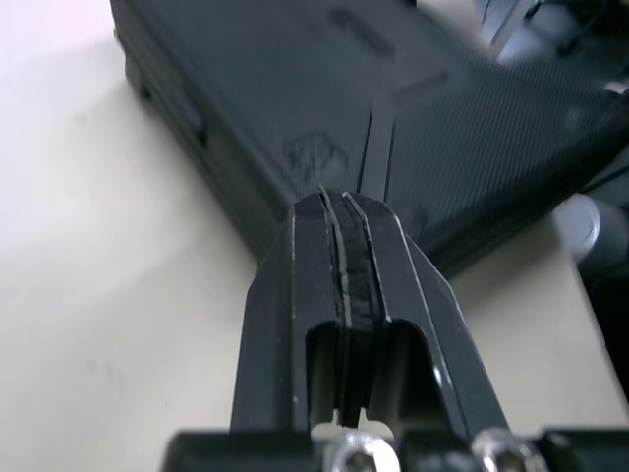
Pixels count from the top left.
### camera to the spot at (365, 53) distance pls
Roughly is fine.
0.21 m.

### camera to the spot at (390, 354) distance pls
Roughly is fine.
0.06 m.

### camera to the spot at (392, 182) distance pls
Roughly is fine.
0.15 m.

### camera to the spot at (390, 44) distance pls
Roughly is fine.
0.22 m.

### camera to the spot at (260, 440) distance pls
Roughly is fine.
0.05 m.

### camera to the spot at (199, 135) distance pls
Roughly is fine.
0.18 m.

